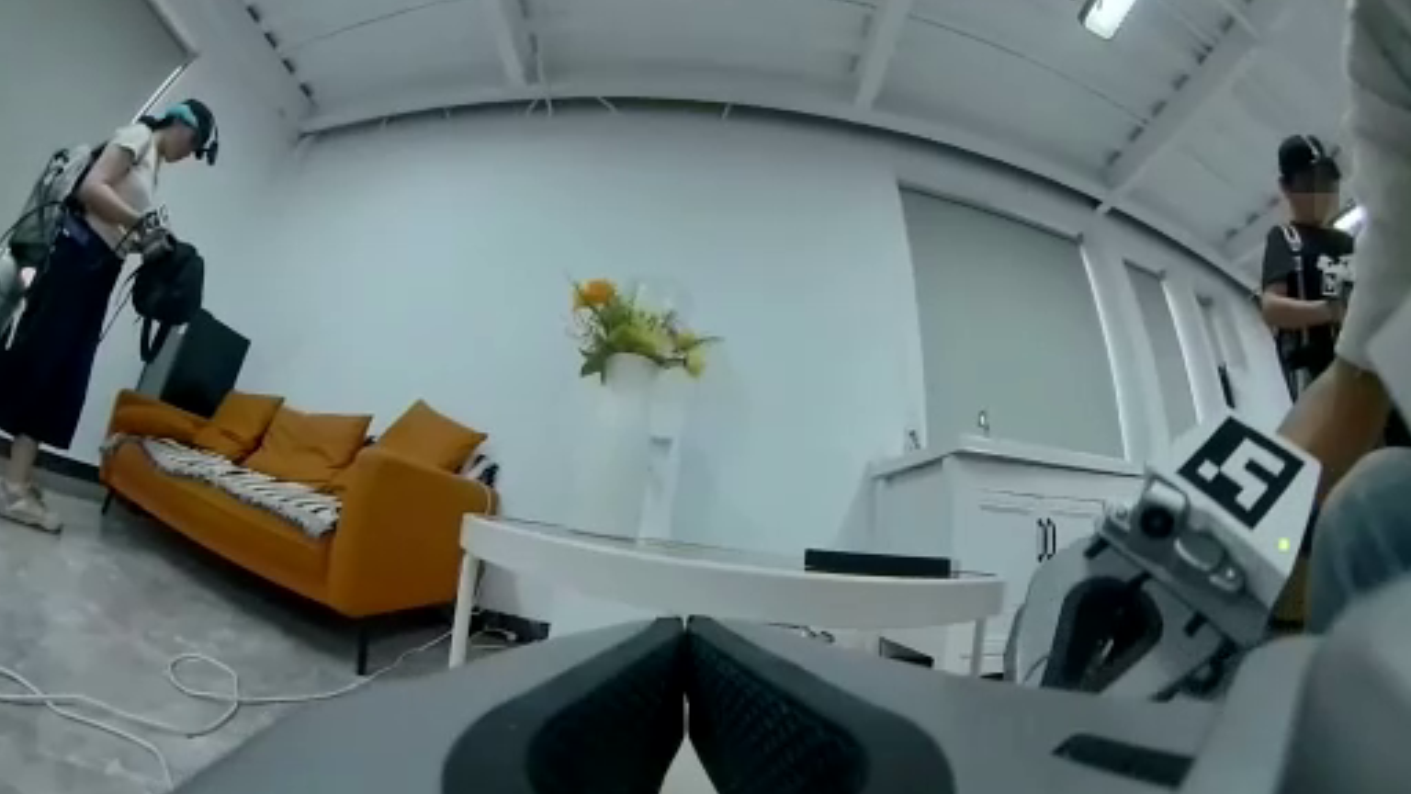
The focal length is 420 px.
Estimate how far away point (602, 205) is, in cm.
188.4
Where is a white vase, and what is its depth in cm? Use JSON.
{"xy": [621, 406], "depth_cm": 53.8}
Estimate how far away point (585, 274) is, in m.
1.763
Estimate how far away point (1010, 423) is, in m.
1.680
